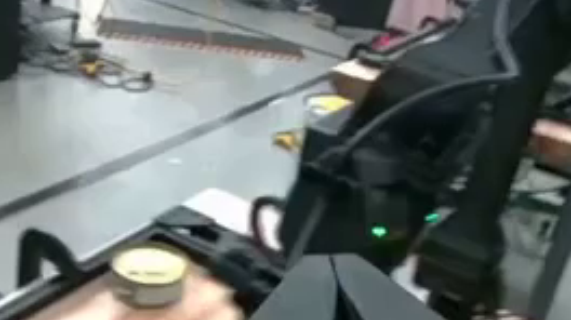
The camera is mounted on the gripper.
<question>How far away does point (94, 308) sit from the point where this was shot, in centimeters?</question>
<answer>Point (94, 308) sits about 75.0 centimeters away.</answer>
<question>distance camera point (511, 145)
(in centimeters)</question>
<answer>Depth: 65.9 centimeters.</answer>
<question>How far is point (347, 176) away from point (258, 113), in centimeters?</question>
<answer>347.8 centimeters or so.</answer>
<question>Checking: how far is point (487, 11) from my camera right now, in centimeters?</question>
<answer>Estimated at 53.0 centimeters.</answer>
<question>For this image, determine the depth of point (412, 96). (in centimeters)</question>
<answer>I'd estimate 46.2 centimeters.</answer>
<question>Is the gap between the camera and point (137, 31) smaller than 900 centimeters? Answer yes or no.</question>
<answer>Yes.</answer>
